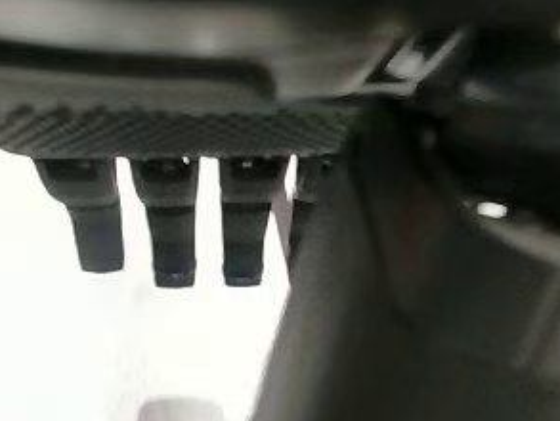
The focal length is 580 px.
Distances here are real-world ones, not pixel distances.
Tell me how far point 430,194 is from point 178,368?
56.2 centimetres

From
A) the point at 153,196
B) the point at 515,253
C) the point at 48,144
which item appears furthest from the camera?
the point at 153,196

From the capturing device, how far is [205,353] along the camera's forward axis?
0.58 meters

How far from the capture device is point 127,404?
564mm

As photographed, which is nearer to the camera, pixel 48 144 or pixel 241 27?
pixel 241 27

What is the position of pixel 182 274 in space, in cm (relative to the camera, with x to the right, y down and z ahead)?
(-3.2, 2.1, 19.1)

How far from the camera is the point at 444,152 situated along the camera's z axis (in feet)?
0.18

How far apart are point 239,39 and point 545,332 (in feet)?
0.12

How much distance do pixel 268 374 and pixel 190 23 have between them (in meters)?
0.04

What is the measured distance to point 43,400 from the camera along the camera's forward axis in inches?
21.69

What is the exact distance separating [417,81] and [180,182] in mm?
96

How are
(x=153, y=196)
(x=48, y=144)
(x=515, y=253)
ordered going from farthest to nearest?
(x=153, y=196), (x=48, y=144), (x=515, y=253)

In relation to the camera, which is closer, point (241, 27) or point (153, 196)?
point (241, 27)

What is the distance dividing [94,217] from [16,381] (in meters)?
0.49

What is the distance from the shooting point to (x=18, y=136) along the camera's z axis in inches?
3.19

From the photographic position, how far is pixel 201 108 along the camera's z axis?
0.07 meters

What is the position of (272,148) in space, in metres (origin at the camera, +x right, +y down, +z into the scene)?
(-0.001, -0.008, 0.086)

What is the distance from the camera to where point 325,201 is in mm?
63

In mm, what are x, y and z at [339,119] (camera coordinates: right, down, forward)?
(7, -10, 71)

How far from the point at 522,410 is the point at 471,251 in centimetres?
1.7

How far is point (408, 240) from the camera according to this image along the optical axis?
0.05 meters

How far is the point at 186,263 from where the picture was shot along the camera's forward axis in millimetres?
188

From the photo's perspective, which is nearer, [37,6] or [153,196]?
[37,6]
